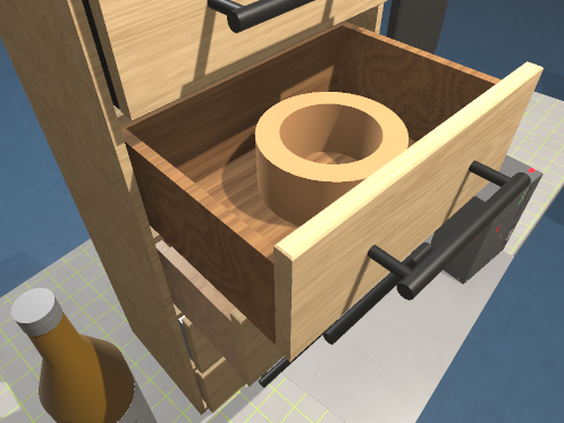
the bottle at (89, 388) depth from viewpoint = 15 inches
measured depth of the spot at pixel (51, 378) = 14 inches
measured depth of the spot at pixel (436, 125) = 15 inches
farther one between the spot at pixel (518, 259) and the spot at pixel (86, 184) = the spot at pixel (518, 259)
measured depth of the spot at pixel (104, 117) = 10 inches
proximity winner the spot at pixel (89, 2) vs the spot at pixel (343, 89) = the spot at pixel (89, 2)
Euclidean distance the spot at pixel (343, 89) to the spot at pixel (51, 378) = 14 inches
